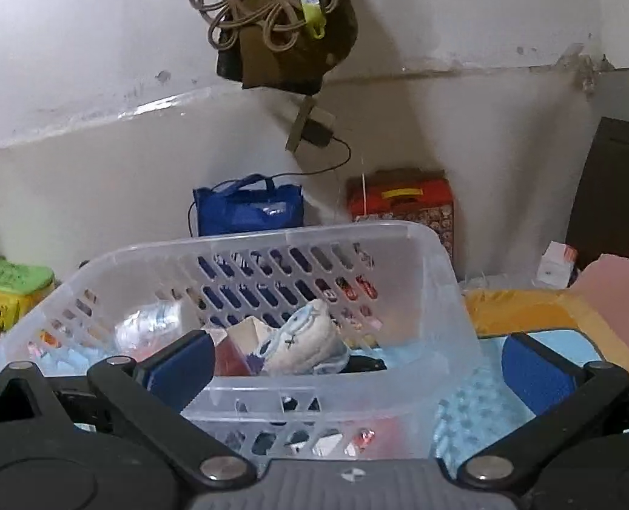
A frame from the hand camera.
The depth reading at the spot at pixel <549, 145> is 1097mm.
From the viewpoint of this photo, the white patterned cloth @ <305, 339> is 264mm away.
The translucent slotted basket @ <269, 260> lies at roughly 353mm from the camera.
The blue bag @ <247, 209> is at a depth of 985mm.
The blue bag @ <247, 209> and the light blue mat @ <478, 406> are 757mm apart.
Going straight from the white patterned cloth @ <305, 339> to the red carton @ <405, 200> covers 875mm.
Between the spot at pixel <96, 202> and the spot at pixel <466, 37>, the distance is 1028mm.
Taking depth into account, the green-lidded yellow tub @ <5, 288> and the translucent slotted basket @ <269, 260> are 995mm apart.
